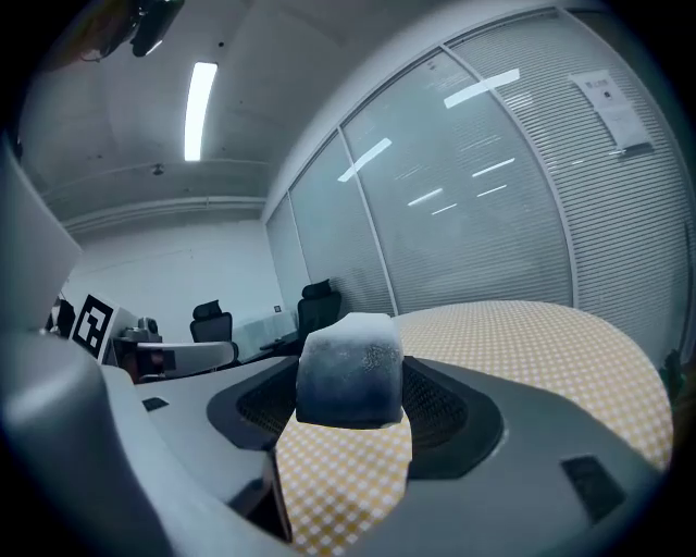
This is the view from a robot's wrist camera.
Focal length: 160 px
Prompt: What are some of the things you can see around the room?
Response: Office chairs, glass partitions, a ceiling light, a checked tablecloth

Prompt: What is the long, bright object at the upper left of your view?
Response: A ceiling light

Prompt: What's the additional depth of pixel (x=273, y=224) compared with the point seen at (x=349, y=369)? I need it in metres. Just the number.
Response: 2.37

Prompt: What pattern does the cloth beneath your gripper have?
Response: It has a yellow and white checked pattern.

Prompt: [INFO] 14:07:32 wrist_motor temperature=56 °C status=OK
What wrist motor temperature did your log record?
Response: The log recorded a wrist motor temperature of 56 °C.

